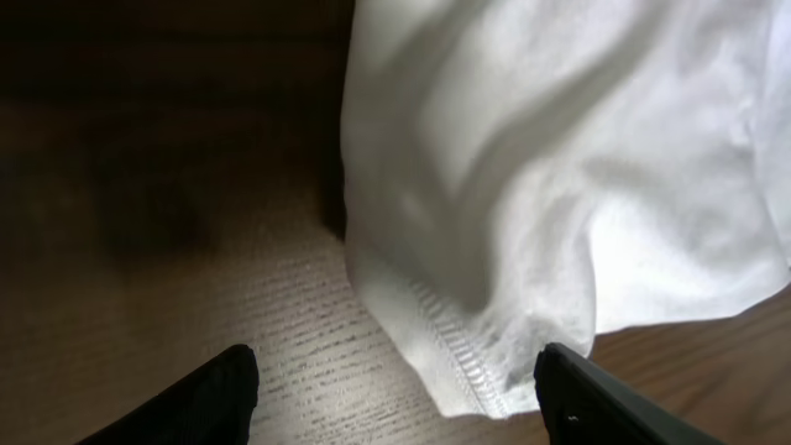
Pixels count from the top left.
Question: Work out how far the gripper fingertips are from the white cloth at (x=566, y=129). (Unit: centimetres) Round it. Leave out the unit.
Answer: 8

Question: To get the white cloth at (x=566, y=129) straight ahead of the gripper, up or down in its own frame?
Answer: up

